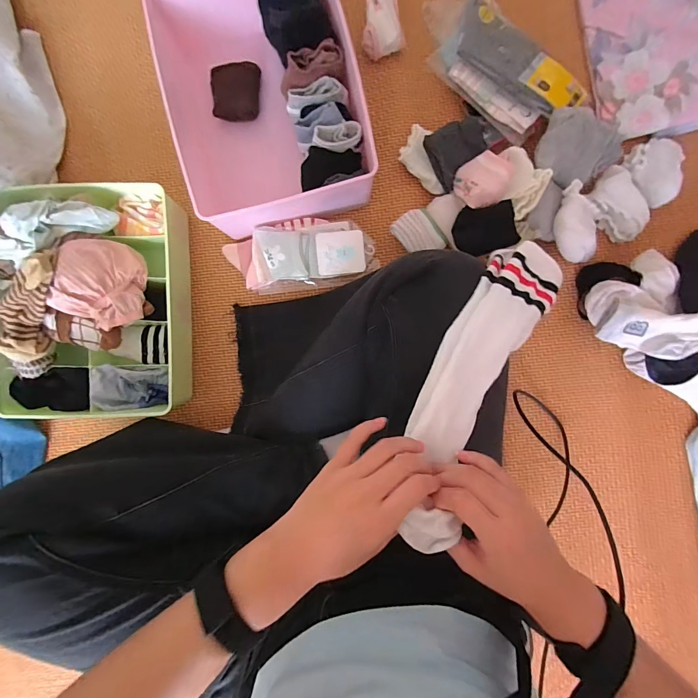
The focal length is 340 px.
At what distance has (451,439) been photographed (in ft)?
1.014

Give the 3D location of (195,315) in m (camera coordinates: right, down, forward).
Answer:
(-0.241, -0.053, 0.542)

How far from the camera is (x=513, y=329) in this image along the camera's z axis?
1.037 ft

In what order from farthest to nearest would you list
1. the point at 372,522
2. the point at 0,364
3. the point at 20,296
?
1. the point at 0,364
2. the point at 20,296
3. the point at 372,522

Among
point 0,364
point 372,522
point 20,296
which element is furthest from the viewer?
point 0,364

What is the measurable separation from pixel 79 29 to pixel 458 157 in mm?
614

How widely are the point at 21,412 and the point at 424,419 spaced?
556mm

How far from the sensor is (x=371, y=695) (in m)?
0.270

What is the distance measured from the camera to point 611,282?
1.494 ft

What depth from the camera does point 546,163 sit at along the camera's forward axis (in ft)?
1.512

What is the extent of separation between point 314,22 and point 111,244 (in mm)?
402

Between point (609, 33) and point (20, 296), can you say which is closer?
point (20, 296)

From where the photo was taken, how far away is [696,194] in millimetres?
506

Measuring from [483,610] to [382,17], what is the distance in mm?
751

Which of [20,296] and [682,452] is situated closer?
[20,296]

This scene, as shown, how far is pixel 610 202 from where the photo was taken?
480mm

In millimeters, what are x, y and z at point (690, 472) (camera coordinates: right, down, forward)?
(488, 177, 491)

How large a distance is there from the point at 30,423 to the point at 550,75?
3.001 feet

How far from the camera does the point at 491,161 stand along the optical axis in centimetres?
45.6

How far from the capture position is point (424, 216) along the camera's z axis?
484mm

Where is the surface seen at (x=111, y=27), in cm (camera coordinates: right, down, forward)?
(-36.6, -49.6, 53.1)

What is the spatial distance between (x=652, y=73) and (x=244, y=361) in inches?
27.98

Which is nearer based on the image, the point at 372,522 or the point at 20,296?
the point at 372,522
